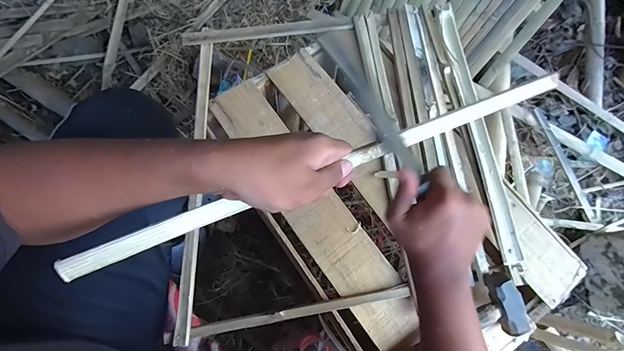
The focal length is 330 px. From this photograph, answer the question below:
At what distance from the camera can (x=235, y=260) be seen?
78.3 cm

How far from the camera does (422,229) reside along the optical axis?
1.082ft

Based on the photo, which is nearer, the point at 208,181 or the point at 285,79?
the point at 208,181

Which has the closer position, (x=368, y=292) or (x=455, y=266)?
(x=455, y=266)

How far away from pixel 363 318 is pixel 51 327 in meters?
0.380

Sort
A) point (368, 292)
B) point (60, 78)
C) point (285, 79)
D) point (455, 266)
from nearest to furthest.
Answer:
point (455, 266), point (368, 292), point (285, 79), point (60, 78)

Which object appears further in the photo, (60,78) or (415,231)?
(60,78)

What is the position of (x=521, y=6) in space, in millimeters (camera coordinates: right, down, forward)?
(485, -391, 755)

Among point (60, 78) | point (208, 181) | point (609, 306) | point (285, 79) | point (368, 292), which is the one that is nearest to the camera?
point (208, 181)

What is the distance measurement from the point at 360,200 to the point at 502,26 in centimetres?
54.9

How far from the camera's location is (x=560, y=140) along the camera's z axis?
34.08 inches

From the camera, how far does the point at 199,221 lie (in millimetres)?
288

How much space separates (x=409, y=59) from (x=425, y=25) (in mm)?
84

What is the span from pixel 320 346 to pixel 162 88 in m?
0.783

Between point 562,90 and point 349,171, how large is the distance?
91.3 cm

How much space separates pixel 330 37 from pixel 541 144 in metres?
0.699

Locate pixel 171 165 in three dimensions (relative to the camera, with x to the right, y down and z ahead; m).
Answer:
(-0.111, -0.008, 0.254)

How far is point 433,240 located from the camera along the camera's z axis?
33.1 centimetres

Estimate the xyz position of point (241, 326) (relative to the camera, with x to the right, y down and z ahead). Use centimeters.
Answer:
(-9.8, 20.9, 45.0)

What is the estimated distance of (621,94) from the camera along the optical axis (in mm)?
944

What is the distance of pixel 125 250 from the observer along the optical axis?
0.896 ft

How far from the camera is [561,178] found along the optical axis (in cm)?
89.2

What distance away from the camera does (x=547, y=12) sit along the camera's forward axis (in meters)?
0.742
